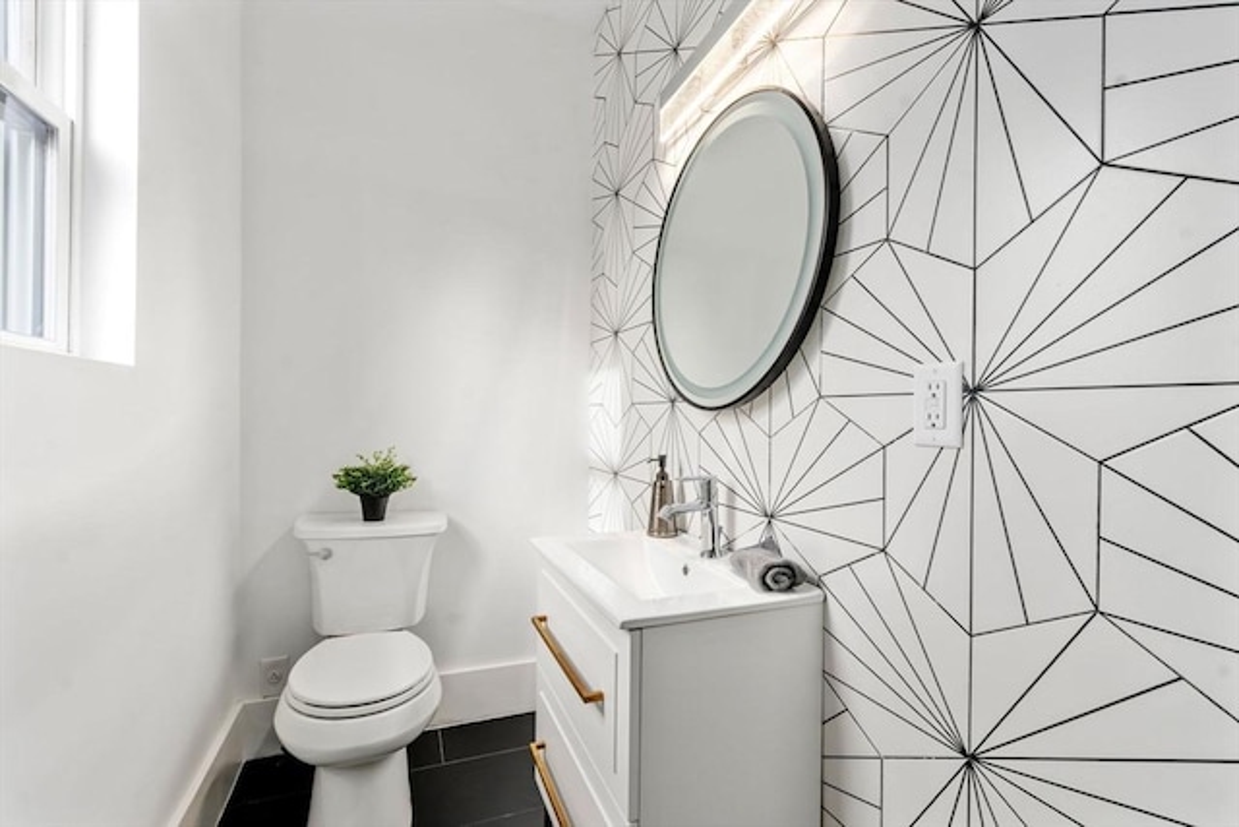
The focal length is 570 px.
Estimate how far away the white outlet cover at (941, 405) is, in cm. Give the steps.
Opposite edges: (938, 363), (938, 447)
True size ≈ 12.4 cm
Size in the image = 447 - 363 = 84 px
Depth = focal length * true size / size in the image = 570 * 12.4 / 84 = 84.1 cm
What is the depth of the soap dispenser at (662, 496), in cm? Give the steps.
Opposite edges: (662, 454), (662, 538)
True size ≈ 22.7 cm
Size in the image = 538 - 454 = 84 px
Depth = focal length * true size / size in the image = 570 * 22.7 / 84 = 154.0 cm
